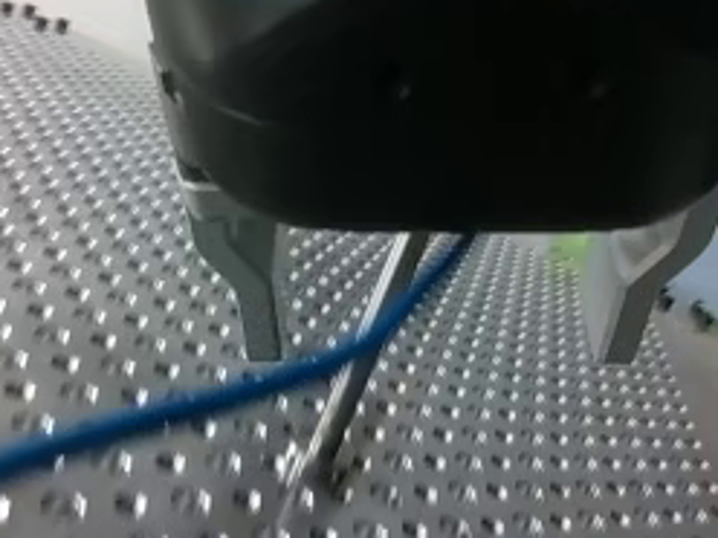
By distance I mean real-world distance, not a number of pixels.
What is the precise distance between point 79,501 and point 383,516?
7.6 centimetres

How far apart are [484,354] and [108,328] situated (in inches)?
6.54

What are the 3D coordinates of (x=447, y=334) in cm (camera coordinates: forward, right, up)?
(36.8, 3.7, -2.7)

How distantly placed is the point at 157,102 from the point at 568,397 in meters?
0.350

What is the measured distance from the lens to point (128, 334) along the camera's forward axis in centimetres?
25.8

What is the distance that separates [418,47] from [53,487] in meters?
0.144

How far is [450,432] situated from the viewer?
0.281 m

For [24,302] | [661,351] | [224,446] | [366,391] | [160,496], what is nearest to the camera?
[160,496]

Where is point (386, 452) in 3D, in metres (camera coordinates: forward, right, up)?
(0.252, 0.008, -0.053)

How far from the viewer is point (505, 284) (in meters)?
0.487

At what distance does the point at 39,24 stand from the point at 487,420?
51.5cm

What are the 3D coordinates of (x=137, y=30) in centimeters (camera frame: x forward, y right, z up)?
(117.3, -29.0, 31.3)

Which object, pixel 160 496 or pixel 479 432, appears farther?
pixel 479 432

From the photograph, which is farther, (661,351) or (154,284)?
(661,351)

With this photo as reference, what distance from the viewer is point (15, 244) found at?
0.288 metres

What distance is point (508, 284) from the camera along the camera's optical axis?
491 millimetres

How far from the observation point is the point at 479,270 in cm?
49.4

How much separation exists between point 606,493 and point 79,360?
17.0cm

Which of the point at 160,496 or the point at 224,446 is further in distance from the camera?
the point at 224,446

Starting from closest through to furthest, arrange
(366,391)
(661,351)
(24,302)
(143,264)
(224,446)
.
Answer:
(224,446)
(24,302)
(366,391)
(143,264)
(661,351)

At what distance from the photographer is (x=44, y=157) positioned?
1.250ft

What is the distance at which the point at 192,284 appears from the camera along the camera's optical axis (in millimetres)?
313

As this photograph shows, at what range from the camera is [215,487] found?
20.5 centimetres
